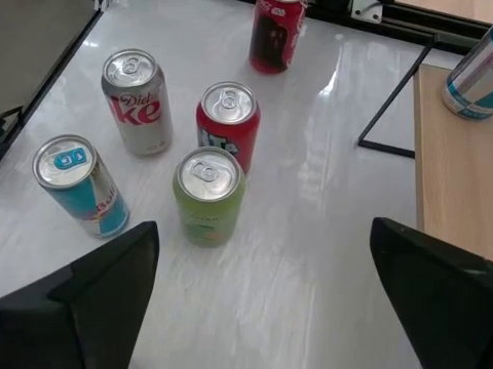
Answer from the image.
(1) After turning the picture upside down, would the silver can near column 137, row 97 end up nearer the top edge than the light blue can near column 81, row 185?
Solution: no
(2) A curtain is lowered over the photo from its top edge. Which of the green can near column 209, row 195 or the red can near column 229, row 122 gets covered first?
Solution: the red can
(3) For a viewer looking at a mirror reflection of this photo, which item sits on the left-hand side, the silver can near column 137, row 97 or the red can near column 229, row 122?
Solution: the red can
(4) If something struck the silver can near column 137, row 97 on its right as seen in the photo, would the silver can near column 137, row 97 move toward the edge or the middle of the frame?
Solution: the edge
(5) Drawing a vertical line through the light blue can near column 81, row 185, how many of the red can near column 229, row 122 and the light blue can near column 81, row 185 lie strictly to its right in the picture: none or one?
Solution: one
